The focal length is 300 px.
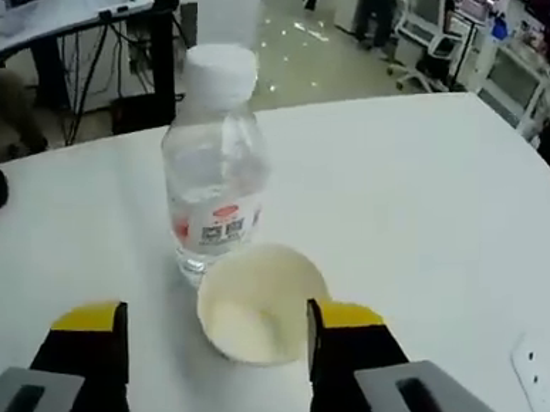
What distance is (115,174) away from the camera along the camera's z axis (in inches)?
11.36

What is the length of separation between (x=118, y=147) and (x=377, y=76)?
2.844 metres

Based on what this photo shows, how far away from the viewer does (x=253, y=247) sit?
0.170 metres

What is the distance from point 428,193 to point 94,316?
15.19 inches

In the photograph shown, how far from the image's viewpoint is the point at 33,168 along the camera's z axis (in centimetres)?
26.7

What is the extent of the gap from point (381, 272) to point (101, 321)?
0.250 metres

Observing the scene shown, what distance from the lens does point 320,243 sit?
0.927 feet

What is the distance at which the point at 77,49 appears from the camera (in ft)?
3.860

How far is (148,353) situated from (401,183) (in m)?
0.334

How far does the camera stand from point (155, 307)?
21.1 centimetres

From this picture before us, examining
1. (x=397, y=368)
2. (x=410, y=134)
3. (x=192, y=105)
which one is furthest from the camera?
(x=410, y=134)

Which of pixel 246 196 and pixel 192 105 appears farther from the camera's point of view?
pixel 246 196

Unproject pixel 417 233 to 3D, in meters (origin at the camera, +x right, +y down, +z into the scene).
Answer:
(0.162, 0.034, 0.313)

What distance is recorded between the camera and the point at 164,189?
288 mm

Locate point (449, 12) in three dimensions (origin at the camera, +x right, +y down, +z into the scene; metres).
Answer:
(1.588, -1.527, 1.834)

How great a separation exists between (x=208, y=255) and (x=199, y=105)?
0.095 m

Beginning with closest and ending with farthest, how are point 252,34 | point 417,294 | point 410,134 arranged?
point 417,294, point 410,134, point 252,34

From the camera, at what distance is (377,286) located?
262 millimetres

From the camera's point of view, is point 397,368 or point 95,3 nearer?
point 397,368

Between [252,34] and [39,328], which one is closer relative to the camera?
[39,328]

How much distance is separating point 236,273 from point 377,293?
0.154 metres

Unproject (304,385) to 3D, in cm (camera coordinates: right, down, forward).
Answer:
(2.8, 13.3, 19.5)

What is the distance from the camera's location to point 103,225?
0.246 meters
